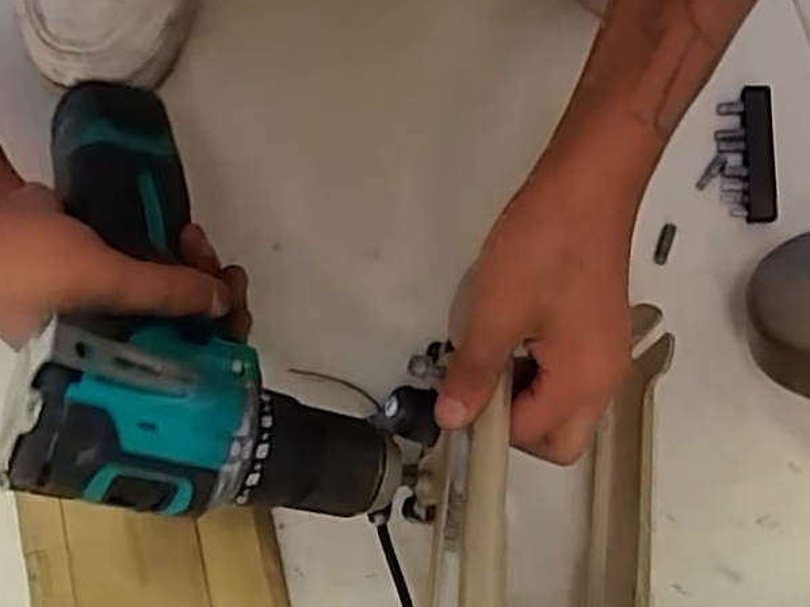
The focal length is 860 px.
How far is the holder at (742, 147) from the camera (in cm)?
46.8
